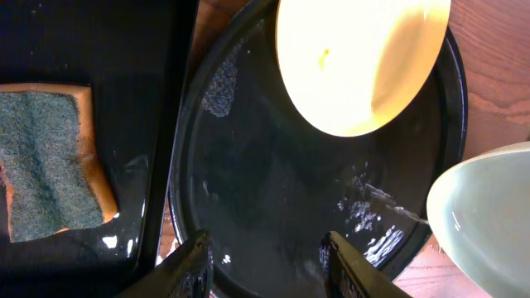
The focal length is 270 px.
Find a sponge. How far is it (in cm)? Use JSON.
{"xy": [60, 199], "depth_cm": 15.9}
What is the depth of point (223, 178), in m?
0.231
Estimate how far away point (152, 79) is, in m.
0.191
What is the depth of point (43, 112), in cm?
14.6
